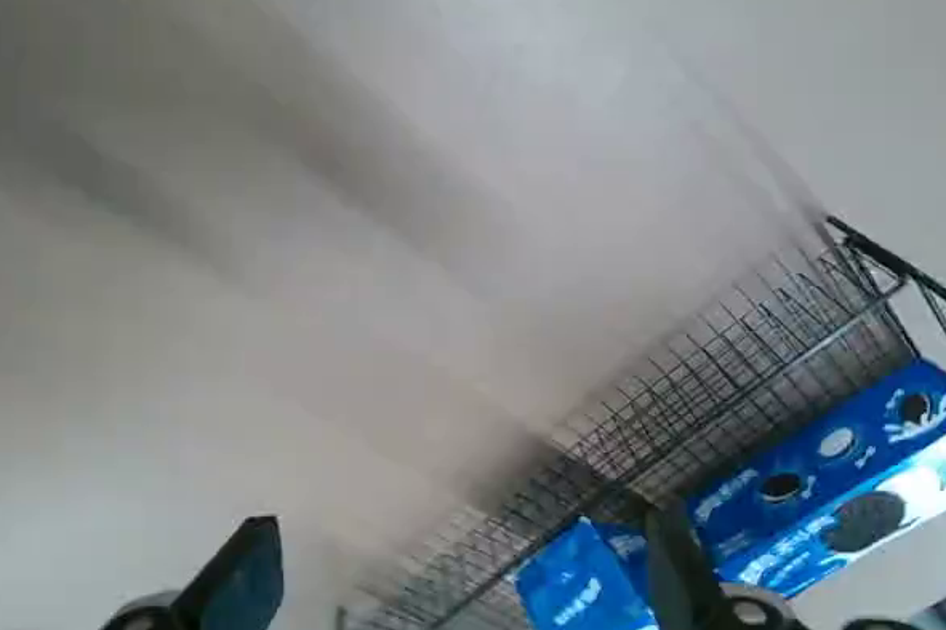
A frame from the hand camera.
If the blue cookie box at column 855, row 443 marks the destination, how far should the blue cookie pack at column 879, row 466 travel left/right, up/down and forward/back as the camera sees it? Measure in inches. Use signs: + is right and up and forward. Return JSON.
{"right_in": -0.2, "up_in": 0.3, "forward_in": 0.6}
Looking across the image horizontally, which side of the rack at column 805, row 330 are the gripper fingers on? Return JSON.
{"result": "left"}
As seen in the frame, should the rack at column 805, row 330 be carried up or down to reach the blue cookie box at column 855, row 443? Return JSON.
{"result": "down"}
